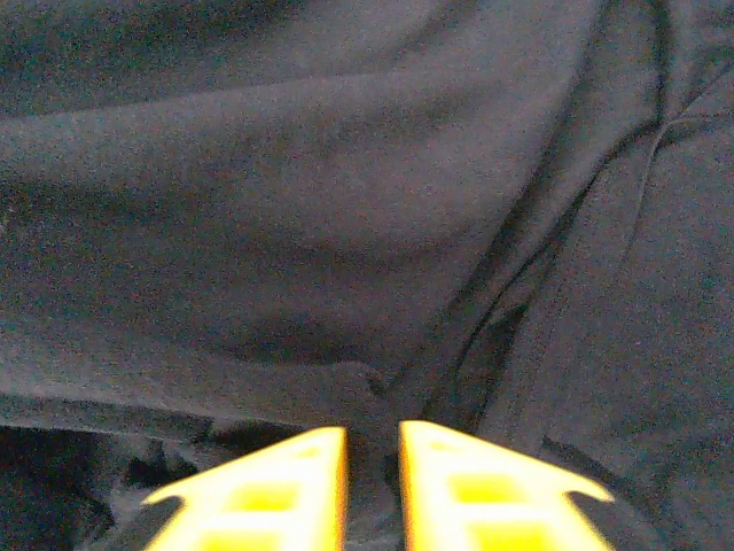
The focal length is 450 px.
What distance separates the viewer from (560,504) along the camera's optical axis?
5.9 cm

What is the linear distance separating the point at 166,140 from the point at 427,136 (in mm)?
94

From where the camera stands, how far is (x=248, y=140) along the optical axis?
135 millimetres

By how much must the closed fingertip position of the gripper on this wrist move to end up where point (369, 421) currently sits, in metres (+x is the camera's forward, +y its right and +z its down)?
(0.012, -0.001, -0.001)

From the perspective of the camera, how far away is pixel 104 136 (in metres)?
0.119

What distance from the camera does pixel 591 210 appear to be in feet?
0.629

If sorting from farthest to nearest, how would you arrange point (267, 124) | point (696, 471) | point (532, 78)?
point (532, 78) > point (696, 471) > point (267, 124)

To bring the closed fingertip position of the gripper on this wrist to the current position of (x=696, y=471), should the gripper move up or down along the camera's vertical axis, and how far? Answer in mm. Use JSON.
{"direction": "down", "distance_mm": 39}

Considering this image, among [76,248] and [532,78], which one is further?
[532,78]

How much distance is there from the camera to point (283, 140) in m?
0.142

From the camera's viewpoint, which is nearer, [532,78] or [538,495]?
[538,495]

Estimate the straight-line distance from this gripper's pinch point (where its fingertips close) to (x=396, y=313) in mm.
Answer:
77

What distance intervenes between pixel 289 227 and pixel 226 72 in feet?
0.185

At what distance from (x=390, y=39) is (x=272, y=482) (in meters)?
0.156

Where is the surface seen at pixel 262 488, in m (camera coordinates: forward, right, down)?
(0.069, -0.016, 0.033)

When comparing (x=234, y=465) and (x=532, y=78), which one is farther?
(x=532, y=78)

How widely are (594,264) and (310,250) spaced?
11.8 centimetres

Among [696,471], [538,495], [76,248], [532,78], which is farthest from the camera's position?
[532,78]

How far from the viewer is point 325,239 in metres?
0.151

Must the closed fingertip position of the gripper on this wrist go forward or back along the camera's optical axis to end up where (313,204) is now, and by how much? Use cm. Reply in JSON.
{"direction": "forward", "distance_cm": 5.4}

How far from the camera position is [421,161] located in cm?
16.9

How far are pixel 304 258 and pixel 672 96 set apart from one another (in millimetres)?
182

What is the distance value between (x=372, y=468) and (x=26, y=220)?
0.104m

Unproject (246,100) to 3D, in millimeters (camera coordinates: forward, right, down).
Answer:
(133, -37, -53)

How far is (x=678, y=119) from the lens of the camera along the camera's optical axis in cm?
19.4

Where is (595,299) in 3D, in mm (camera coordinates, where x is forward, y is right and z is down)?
(183, 93, 9)

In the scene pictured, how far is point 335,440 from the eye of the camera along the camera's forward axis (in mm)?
81
